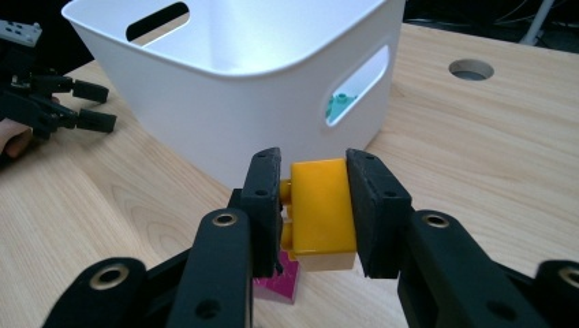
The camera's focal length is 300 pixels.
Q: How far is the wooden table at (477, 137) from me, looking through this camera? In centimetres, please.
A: 28.8 centimeters
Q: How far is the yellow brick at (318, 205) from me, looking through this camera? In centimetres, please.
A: 9.6 centimeters
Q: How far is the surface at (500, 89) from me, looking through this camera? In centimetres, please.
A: 33.2 centimeters
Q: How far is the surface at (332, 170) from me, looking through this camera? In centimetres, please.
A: 10.4 centimeters
